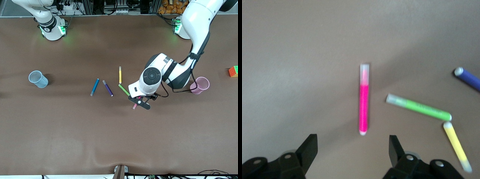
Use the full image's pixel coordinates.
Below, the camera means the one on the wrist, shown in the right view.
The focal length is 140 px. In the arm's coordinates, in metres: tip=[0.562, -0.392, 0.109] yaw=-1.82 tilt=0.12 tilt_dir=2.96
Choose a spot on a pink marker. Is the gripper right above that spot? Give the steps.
Pink marker: at (364, 103)
Spot straight below the gripper: (356, 111)
Gap right in the picture ≈ 0.015 m
Gap up in the picture ≈ 0.017 m
Picture right, in the arm's axes = (cos(yaw), sin(yaw)) = (cos(-1.82), sin(-1.82)) = (-0.247, -0.969)
Picture up, in the arm's axes = (-sin(yaw), cos(yaw)) = (0.969, -0.247)
Move = gap right × picture right + gap up × picture up = 0.015 × (-0.247, -0.969) + 0.017 × (0.969, -0.247) = (0.013, -0.019) m
Target = tip + move = (0.562, -0.392) + (0.013, -0.019) = (0.575, -0.411) m
Distance to move = √(0.013² + (-0.019)²) = 0.023 m
Lined up (within 0.02 m)? 0.023 ≥ 0.02, so no
